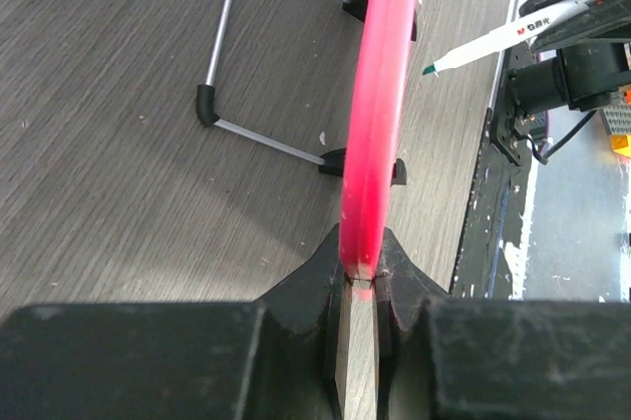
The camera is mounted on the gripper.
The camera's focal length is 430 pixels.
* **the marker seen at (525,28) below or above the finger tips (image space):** above
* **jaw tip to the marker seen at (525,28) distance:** 12 centimeters
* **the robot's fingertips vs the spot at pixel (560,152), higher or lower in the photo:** lower
